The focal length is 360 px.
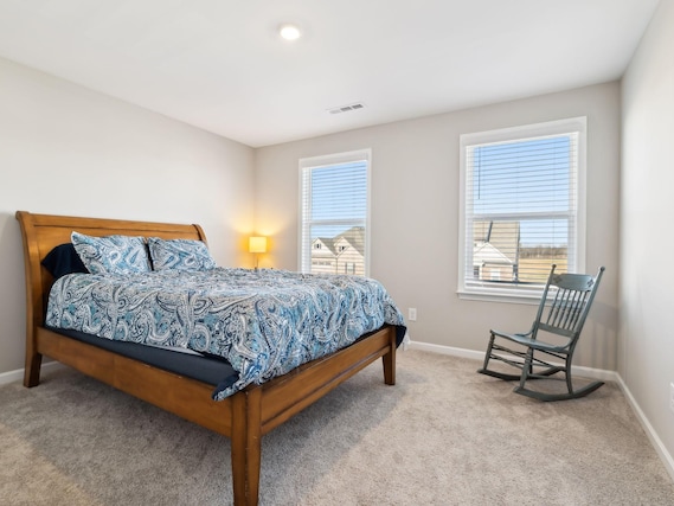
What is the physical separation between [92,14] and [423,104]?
103 inches

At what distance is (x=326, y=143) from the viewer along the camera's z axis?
4284mm

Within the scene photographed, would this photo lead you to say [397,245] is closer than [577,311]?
No

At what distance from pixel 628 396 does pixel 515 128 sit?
7.41 feet

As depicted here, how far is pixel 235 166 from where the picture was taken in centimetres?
449

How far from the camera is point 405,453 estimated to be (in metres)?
1.81

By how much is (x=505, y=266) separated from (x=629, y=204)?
1027 mm

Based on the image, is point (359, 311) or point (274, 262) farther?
point (274, 262)

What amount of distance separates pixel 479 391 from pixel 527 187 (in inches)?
72.7

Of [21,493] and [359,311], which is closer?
[21,493]

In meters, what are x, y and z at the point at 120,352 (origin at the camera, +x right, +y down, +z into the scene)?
(-1.22, 0.56, 1.95)

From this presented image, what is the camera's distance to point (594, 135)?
9.80 feet

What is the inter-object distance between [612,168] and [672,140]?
3.90 feet

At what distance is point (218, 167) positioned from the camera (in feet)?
14.0

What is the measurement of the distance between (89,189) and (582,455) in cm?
392

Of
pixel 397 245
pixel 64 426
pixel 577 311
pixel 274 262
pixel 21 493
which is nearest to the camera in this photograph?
pixel 21 493

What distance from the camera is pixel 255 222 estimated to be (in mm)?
4831

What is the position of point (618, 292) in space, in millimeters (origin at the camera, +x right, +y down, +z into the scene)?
(2190, 306, 2889)

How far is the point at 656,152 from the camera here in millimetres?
2076

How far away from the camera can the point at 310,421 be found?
2100mm

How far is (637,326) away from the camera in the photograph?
7.84 feet

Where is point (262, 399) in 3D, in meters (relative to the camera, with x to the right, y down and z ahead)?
(-0.32, 0.62, 1.48)

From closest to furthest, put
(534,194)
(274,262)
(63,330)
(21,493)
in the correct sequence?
(21,493)
(63,330)
(534,194)
(274,262)
